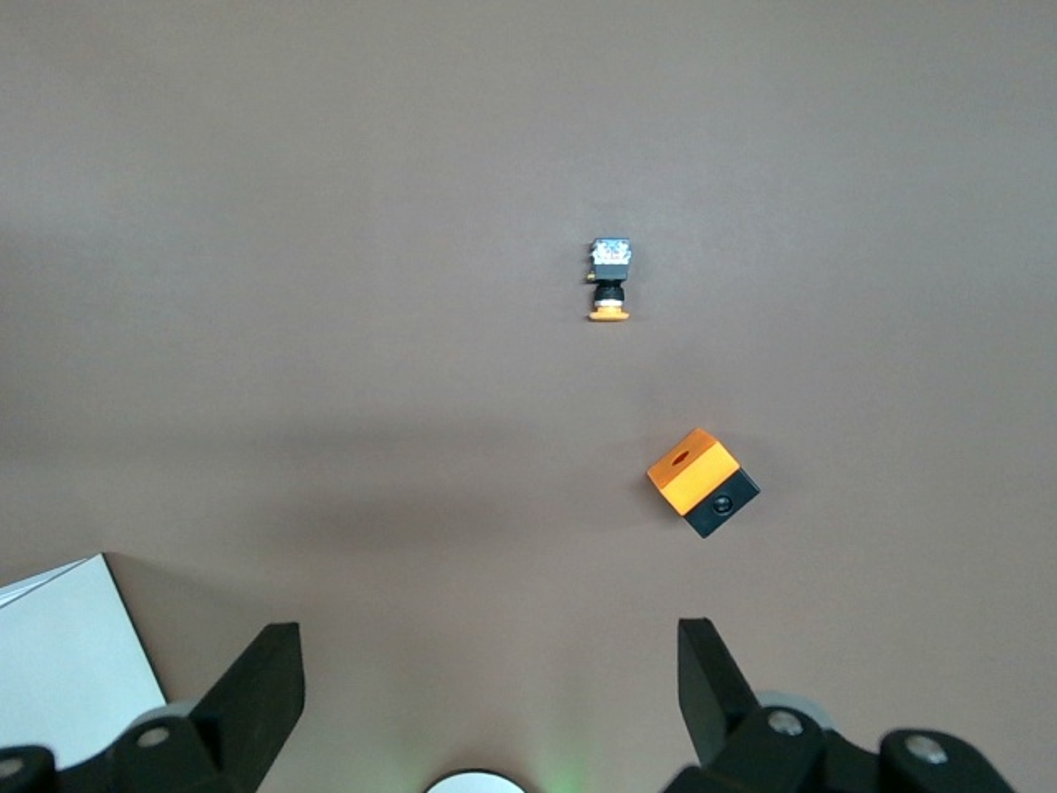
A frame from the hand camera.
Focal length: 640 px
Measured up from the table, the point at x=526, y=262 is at 0.000 m.
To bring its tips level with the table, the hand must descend 0.499 m.
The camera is 0.652 m above the table.
